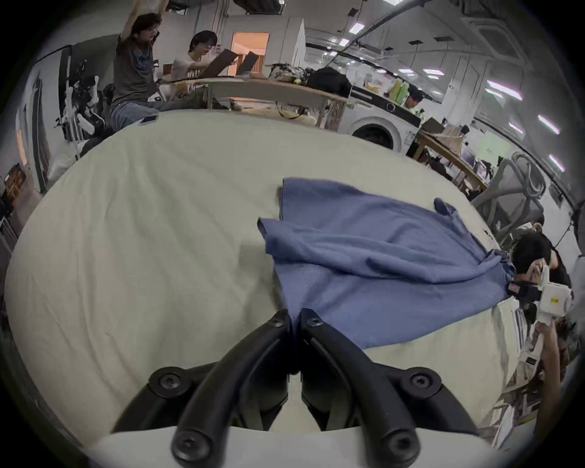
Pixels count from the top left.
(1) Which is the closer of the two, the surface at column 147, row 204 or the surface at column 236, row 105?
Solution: The surface at column 147, row 204.
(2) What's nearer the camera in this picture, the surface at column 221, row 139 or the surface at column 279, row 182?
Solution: The surface at column 279, row 182.
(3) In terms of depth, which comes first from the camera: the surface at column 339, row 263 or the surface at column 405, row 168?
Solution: The surface at column 339, row 263.
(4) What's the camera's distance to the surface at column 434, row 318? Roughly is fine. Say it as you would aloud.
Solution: Seventeen centimetres.
